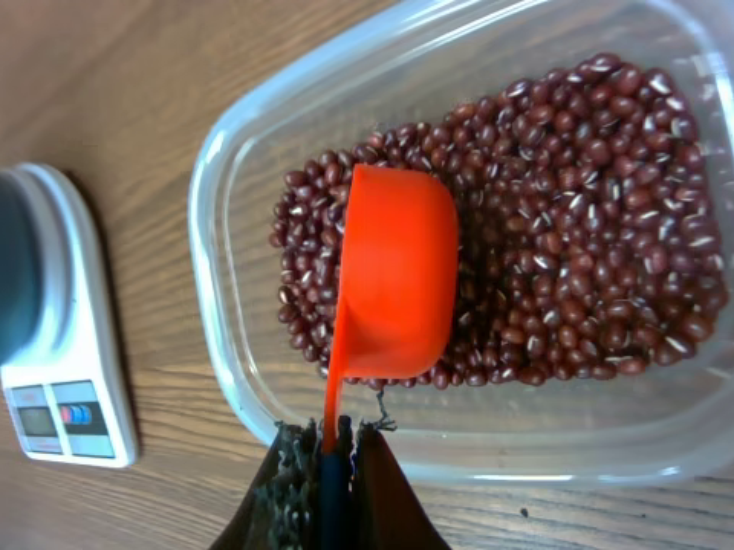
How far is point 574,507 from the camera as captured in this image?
0.178 metres

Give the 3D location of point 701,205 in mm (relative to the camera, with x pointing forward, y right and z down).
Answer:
(129, 85, -18)

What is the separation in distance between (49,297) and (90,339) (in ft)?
0.121

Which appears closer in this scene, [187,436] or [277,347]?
[277,347]

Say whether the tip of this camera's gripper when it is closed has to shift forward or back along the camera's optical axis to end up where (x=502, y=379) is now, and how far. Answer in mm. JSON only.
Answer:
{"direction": "forward", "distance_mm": 63}

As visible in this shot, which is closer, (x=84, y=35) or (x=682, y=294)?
(x=682, y=294)

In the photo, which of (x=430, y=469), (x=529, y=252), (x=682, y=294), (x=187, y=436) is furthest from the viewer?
(x=187, y=436)

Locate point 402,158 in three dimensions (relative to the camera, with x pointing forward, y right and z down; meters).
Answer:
(0.172, 0.012, -0.040)

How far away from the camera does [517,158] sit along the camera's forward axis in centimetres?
15.7

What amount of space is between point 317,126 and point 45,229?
20.1cm

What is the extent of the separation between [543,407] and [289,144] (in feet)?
0.524

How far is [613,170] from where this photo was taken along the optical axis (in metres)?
0.144

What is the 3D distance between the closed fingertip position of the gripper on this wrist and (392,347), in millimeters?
33

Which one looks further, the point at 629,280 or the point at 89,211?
the point at 89,211

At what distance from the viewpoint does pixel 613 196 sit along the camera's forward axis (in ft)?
0.468

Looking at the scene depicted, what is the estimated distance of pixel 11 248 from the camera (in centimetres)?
28.4

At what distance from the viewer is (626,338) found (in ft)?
0.449

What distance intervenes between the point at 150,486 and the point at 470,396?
0.242 metres

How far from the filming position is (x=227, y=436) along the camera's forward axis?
10.95 inches

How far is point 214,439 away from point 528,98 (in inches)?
9.54

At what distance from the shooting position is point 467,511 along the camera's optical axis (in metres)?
0.201

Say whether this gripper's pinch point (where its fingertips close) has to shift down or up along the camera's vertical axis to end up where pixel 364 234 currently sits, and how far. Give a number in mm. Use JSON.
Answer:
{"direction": "up", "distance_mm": 44}

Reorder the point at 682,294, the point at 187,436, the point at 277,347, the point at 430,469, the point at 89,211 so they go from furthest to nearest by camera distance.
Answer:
1. the point at 89,211
2. the point at 187,436
3. the point at 277,347
4. the point at 430,469
5. the point at 682,294

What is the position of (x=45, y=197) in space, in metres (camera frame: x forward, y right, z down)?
(0.314, -0.210, -0.051)

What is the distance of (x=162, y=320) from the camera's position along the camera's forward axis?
0.995ft

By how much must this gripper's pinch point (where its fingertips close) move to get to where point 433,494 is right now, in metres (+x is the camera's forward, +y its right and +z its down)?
(0.114, 0.032, 0.057)
